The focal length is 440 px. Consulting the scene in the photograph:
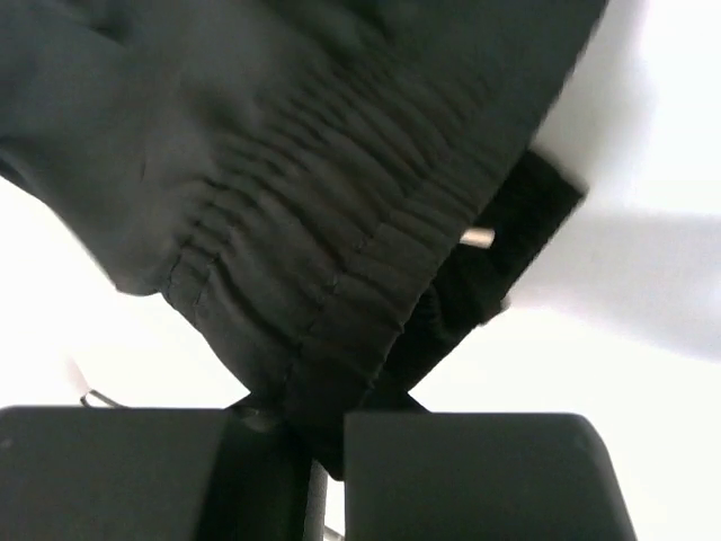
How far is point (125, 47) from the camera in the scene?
0.216m

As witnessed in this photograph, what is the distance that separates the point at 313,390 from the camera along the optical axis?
0.283 feet

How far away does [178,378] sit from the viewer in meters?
0.500

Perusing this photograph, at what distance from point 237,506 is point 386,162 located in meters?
0.102

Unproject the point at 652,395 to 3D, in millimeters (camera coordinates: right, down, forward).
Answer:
(120, 48, 179)

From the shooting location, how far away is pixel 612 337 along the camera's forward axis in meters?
0.178

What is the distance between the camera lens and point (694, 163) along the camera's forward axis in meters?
0.137

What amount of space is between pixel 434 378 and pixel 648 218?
5.50 inches

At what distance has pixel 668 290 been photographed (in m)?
0.158

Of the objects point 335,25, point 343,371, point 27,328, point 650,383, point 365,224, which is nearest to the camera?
point 343,371

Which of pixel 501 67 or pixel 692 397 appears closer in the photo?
pixel 501 67

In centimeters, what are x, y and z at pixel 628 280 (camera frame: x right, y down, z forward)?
(10.0, 0.1, 16.4)

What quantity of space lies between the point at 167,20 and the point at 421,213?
16.5cm

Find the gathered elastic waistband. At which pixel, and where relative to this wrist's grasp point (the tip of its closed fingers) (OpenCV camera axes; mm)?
(328, 225), offset (-3, -31, -28)

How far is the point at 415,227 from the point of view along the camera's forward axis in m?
0.118

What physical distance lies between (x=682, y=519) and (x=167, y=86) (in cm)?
30.3

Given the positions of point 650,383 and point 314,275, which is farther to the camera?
point 650,383

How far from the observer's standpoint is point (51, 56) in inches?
9.46
